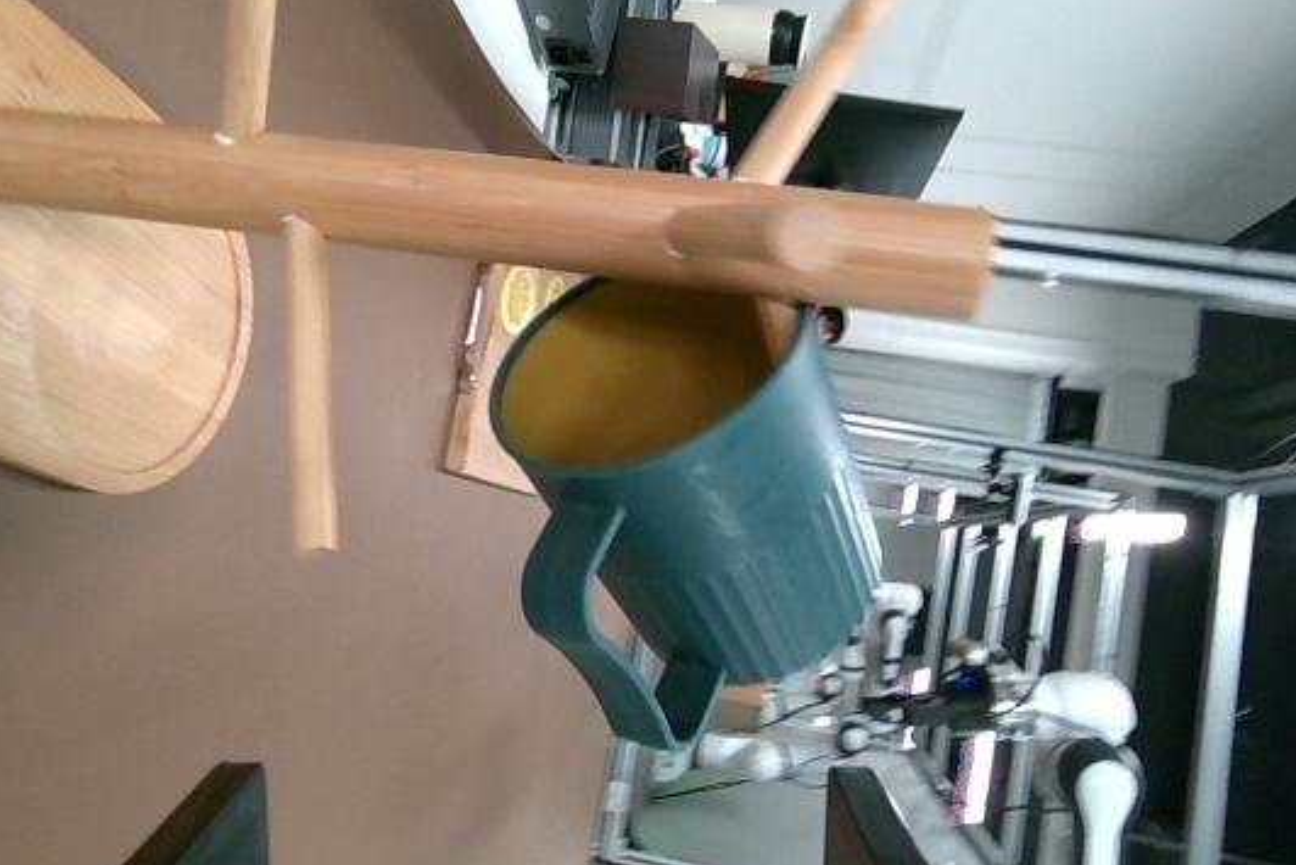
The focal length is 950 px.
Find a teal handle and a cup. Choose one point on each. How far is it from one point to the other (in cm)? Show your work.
Teal handle: at (666, 715), depth ≈ 23.8 cm
Cup: at (688, 464), depth ≈ 19.6 cm
Offset across the image ≈ 6.5 cm
Depth offset = 23.8 − 19.6 = 4.2 cm
Total distance = √(offset across the image² + depth offset²) = √(6.5² + 4.2²) = 7.7 cm
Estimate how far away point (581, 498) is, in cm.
20.7
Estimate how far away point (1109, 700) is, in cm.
125.2
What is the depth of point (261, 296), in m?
0.454
